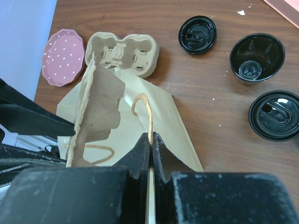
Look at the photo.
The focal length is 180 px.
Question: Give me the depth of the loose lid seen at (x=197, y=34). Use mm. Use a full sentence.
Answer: In this image, the depth of the loose lid seen at (x=197, y=34) is roughly 450 millimetres.

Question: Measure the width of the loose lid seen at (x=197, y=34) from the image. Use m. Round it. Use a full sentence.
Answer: The width across the loose lid seen at (x=197, y=34) works out to 0.09 metres.

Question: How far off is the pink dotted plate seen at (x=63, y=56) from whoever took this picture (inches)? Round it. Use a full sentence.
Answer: From the viewpoint of this photo, the pink dotted plate seen at (x=63, y=56) is 25 inches away.

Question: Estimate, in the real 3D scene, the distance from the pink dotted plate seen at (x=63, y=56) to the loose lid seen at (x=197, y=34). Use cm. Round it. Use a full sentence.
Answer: The 3D distance between the pink dotted plate seen at (x=63, y=56) and the loose lid seen at (x=197, y=34) comes to 46 centimetres.

